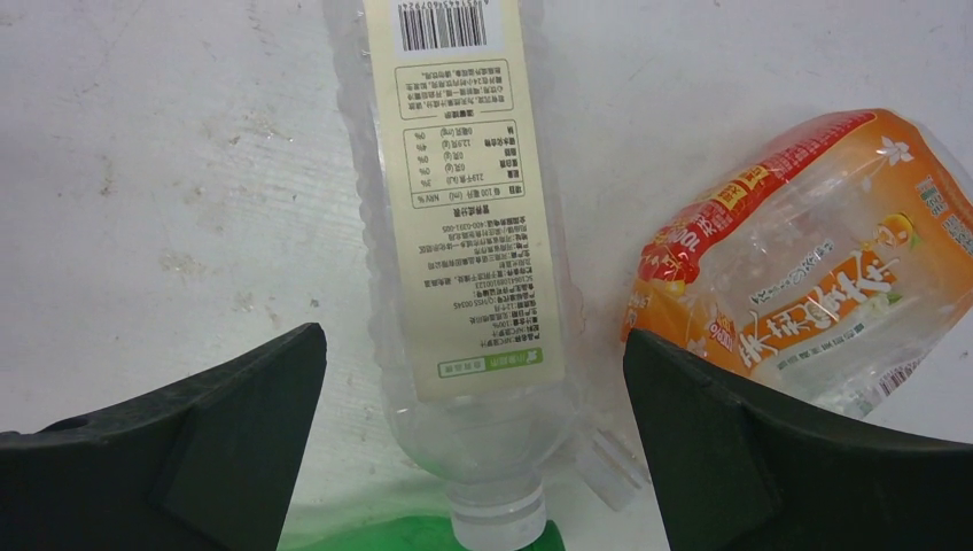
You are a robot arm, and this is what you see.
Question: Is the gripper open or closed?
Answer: The gripper is open, with a wide gap between its two dark fingers.

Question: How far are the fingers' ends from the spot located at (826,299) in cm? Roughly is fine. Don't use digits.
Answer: fifteen centimetres

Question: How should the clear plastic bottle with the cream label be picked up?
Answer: Grip it gently across its sides, since the thin plastic could crumple if squeezed hard.

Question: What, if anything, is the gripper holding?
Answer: It doesn't appear to be holding anything.

